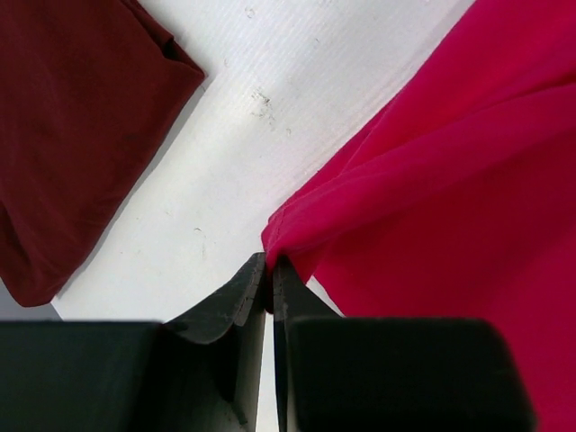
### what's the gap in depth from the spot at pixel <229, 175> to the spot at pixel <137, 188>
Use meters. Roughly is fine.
around 0.04 m

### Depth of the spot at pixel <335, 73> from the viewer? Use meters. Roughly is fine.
around 0.18 m

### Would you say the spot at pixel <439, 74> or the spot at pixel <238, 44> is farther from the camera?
the spot at pixel <238, 44>

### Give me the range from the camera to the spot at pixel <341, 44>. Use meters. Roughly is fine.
around 0.17 m

